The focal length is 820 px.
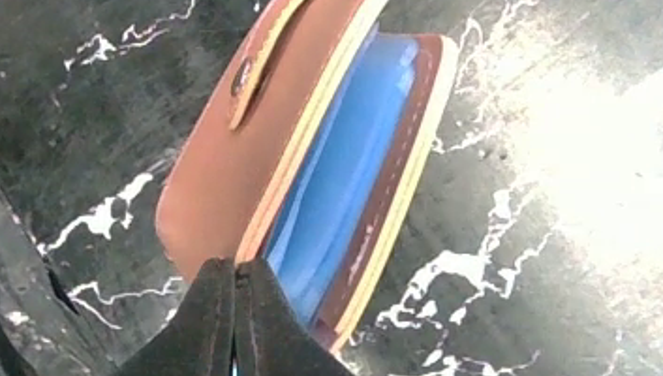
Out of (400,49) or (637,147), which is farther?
(637,147)

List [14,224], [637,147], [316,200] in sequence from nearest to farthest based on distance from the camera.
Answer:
[316,200], [637,147], [14,224]

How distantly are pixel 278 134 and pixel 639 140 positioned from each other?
12.9 centimetres

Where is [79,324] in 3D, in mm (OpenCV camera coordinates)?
(-81, 44, 257)

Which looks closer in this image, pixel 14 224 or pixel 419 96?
pixel 419 96

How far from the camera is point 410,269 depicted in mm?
244

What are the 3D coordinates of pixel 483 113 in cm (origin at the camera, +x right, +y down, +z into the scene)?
(4.3, -2.2, 24.0)

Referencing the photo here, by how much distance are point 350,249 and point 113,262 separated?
0.403ft

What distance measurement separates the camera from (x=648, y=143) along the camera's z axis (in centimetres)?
23.7

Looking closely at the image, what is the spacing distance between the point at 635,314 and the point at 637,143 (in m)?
0.048

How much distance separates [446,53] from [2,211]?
0.563 feet

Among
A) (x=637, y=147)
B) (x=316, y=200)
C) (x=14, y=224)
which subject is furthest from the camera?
(x=14, y=224)

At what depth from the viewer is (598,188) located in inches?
9.38

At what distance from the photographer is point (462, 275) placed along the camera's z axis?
242mm

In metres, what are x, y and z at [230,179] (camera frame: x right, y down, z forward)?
(-0.021, -0.002, 0.166)

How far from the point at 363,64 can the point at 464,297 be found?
0.361ft

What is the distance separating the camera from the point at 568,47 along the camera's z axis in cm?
23.8

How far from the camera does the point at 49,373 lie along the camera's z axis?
0.855 feet

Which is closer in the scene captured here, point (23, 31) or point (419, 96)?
point (419, 96)

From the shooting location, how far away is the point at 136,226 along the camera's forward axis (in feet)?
0.825

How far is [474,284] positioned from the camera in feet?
0.795

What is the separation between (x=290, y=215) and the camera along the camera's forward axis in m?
0.149
